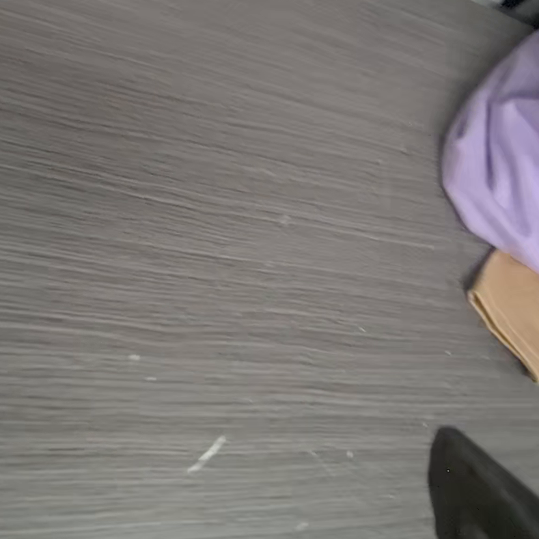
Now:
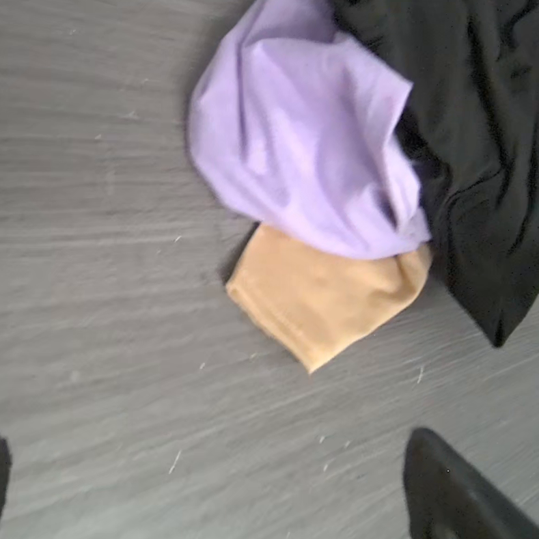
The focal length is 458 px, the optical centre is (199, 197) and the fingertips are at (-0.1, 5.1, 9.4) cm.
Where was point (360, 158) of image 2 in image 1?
out of view
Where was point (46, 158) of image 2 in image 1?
[347, 171]
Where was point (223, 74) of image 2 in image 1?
[476, 124]
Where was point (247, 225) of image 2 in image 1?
[484, 249]
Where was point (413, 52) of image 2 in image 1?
out of view
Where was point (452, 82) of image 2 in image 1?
out of view
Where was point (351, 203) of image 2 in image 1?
out of view
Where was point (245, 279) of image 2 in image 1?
[485, 291]
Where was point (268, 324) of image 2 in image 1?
[502, 334]
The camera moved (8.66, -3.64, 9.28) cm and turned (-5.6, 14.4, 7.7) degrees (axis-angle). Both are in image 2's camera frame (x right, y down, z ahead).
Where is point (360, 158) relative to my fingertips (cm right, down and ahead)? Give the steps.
In image 1: out of view, so can't triangulate
Depth by eye ≈ 25.0 cm
Right of the camera = (x − centre x) × depth / focal length = (360 − 199) × 25.0 / 458 = 8.8 cm
Down from the camera = (y − centre y) × depth / focal length = (158 − 197) × 25.0 / 458 = -2.1 cm
Offset = (right, down, depth) − fingertips = (8.8, -2.1, 25.0) − (-0.1, 5.1, 9.4) = (8.9, -7.2, 15.6) cm
Between the fingers? no
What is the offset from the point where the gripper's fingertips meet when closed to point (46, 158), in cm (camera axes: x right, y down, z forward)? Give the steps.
In image 1: (347, 171)
Lens distortion: small
Without the rotation = (347, 171) rotated by (5.6, -14.4, -7.7) degrees = (221, 116)
Shift in x = 221 − 46 = 175 px
Pixels from centre = 221 − 199 = 22 px
Depth = (focal length × move right − pixels from centre × move ahead) / shift = (458 × 8.66 − 22 × 9.28) / 175 = (3966.28 − 204.16) / 175 = 3762.12 / 175 = 21.5 cm
Right of the camera = (x − centre x) × depth / focal length = (46 − 199) × 21.5 / 458 = -7.2 cm
Down from the camera = (y − centre y) × depth / focal length = (158 − 197) × 21.5 / 458 = -1.8 cm
Offset = (right, down, depth) − fingertips = (-7.2, -1.8, 21.5) − (-0.1, 5.1, 9.4) = (-7.1, -6.9, 12.1) cm
Between the fingers? no
